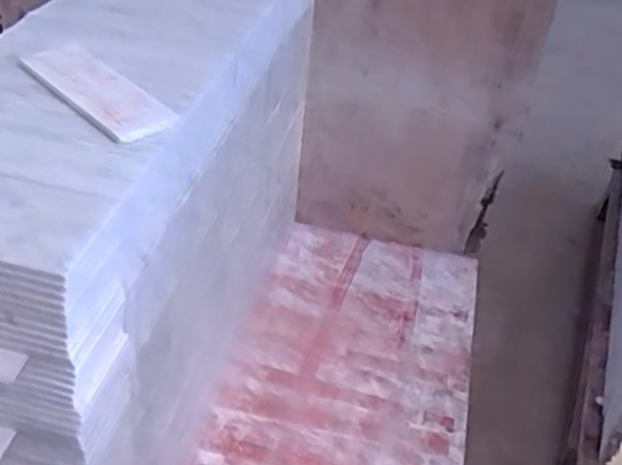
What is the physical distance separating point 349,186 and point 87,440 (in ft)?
3.58

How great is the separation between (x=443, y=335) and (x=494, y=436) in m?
0.33

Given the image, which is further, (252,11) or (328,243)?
(328,243)

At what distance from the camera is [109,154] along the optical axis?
754mm

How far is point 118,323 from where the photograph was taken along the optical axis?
2.495ft

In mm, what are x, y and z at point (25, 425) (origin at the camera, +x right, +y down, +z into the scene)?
(-295, 199, 739)

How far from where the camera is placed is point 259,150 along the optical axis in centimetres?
124.9

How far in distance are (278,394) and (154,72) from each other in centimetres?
73.1

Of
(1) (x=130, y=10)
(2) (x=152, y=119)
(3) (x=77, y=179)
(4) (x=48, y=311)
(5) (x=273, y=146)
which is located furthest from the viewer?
(5) (x=273, y=146)

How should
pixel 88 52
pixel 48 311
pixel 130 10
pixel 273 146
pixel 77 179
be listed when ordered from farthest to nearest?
pixel 273 146 > pixel 130 10 > pixel 88 52 > pixel 77 179 > pixel 48 311

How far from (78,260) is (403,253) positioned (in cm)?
119.8

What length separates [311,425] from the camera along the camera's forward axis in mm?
1364

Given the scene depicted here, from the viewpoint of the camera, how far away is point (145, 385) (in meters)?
0.91

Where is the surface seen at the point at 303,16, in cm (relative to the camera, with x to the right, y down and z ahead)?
(-1.5, -42.7, 135.9)

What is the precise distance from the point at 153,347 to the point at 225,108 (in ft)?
1.11

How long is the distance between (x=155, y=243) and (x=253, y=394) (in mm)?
633

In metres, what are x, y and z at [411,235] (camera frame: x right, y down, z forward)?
(0.260, 0.008, 1.786)

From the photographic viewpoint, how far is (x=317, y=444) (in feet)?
4.38

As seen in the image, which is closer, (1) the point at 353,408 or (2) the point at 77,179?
(2) the point at 77,179

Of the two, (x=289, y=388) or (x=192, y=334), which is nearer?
(x=192, y=334)

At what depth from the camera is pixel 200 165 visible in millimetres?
912

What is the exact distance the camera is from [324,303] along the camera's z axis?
1597mm

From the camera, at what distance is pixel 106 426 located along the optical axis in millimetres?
791
